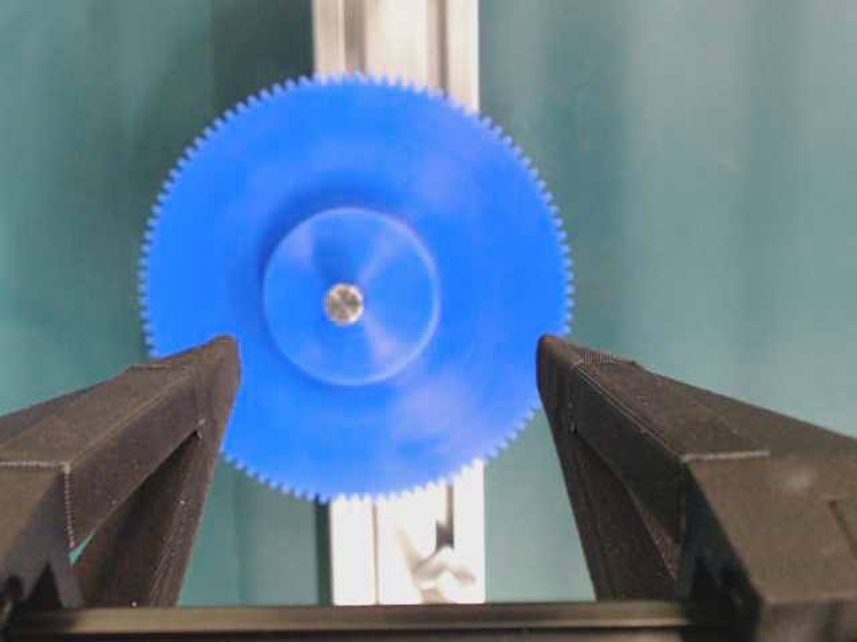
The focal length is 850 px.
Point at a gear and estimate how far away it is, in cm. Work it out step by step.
Location: (352, 226)
Opposite edges: (234, 113), (485, 457)
Span in the image = √((485 − 234)² + (457 − 113)²) = 426 px
Physical span ≈ 14.6 cm
Depth = focal length × physical span ÷ span in the image = 850 × 14.6 ÷ 426 = 29.1 cm
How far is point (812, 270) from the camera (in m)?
0.332
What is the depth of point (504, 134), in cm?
33.2
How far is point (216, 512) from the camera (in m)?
0.356
